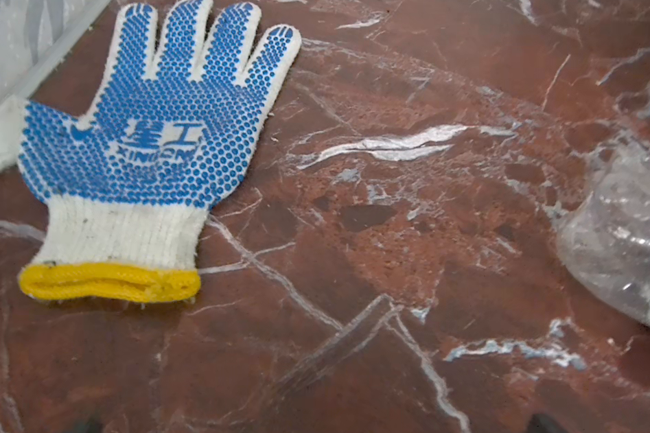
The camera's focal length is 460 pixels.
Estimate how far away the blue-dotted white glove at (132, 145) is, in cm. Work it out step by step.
True size ~ 12.1 cm
Edge pixels: (26, 101), (235, 188)
Size in the image = sqrt((235 - 26)**2 + (188 - 101)**2) = 226 px
Depth = focal length * true size / size in the image = 460 * 12.1 / 226 = 24.6 cm
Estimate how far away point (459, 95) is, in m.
0.28
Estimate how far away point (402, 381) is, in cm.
18.0
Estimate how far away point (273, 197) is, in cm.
23.3
